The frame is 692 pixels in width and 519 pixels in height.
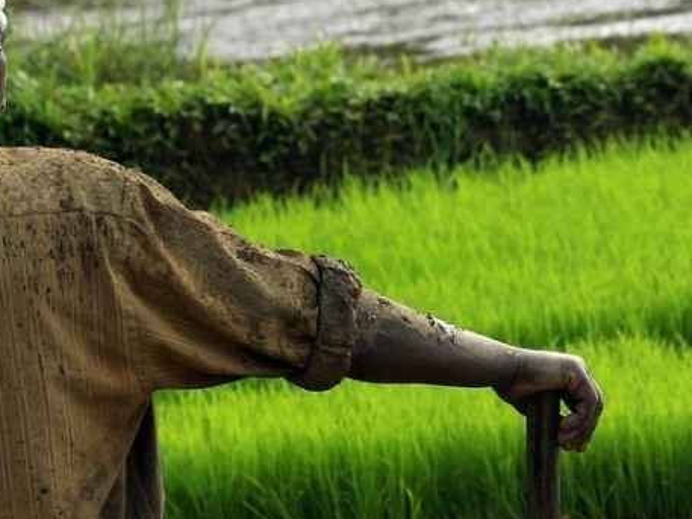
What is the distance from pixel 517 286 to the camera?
1335 centimetres

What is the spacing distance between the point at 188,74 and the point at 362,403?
8.87 meters

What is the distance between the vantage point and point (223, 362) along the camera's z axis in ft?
15.0

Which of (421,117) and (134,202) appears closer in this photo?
(134,202)

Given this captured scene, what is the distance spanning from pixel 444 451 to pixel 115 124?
5740mm

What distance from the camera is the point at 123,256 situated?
14.6 ft

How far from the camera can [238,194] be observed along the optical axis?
55.9 feet

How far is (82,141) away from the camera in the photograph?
16565mm

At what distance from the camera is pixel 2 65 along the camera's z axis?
4.77m

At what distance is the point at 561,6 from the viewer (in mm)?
30223

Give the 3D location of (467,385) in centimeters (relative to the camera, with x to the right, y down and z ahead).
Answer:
(11, 12, 480)

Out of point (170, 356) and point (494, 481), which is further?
point (494, 481)

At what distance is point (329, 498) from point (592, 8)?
18.9m

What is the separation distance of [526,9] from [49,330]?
2602 centimetres

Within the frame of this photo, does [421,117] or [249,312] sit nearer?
[249,312]

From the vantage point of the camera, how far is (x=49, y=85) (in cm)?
1714

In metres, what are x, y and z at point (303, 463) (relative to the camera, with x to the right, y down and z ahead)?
(-0.09, 0.45, 11.13)

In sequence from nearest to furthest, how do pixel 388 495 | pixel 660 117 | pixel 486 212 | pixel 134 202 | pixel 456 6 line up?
pixel 134 202 < pixel 388 495 < pixel 486 212 < pixel 660 117 < pixel 456 6

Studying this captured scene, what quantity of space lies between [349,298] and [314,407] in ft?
23.2

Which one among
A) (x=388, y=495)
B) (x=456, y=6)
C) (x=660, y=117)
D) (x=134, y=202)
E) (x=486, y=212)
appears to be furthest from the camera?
(x=456, y=6)

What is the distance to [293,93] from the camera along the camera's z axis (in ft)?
56.4

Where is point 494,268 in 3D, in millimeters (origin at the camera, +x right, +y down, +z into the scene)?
(401, 25, 13767)

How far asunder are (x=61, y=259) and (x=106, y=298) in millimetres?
58
